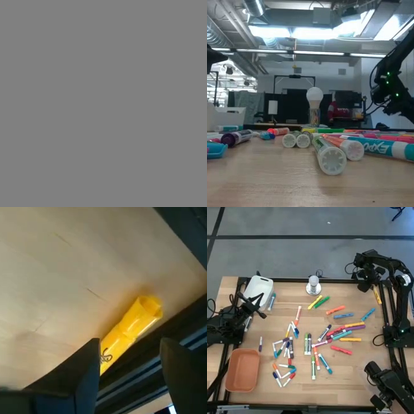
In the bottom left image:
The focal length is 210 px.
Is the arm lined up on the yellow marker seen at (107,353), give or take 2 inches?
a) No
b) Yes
b) Yes

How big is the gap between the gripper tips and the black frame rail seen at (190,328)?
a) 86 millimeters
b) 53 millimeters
b) 53 millimeters

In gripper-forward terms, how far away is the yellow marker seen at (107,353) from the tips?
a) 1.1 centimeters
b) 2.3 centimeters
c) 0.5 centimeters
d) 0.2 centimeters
b) 2.3 centimeters

